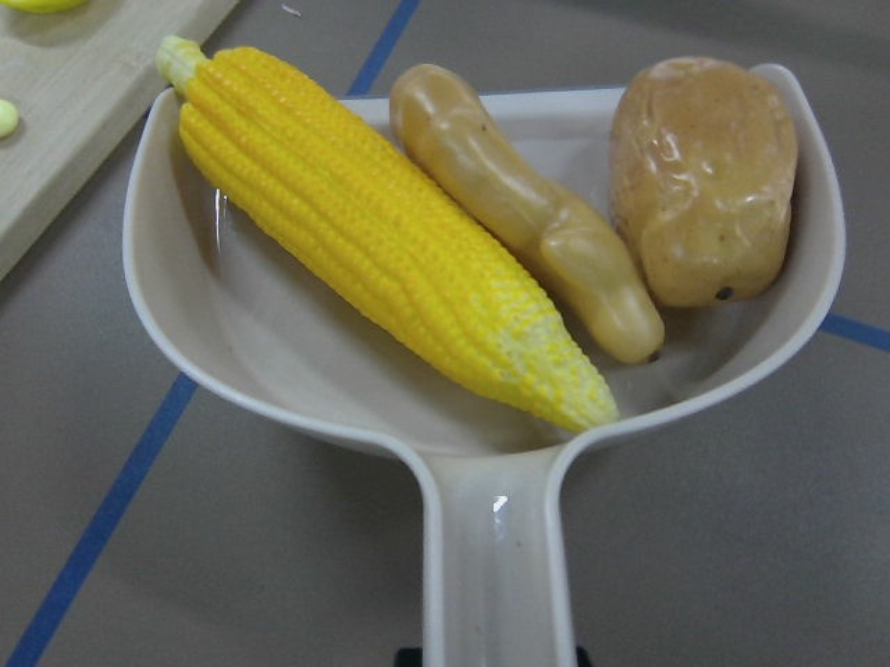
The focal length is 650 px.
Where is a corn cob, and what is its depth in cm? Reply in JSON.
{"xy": [320, 179], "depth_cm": 19.3}
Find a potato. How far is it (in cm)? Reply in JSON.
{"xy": [702, 142], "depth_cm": 18.1}
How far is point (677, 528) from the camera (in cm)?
24.3
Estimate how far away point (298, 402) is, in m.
0.19
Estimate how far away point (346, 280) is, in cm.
19.0
